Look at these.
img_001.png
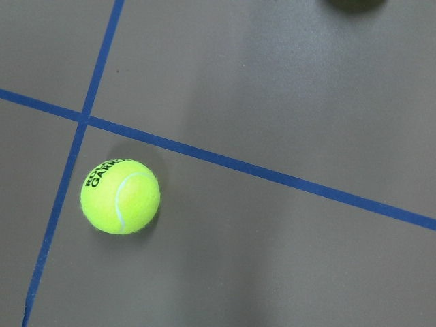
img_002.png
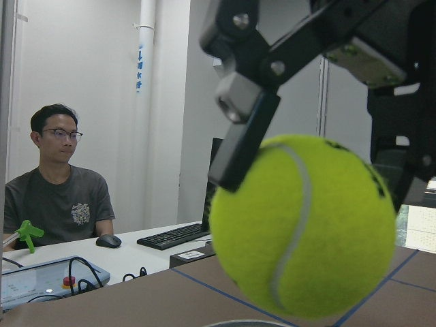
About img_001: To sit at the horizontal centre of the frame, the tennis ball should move right.
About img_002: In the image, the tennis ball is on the right.
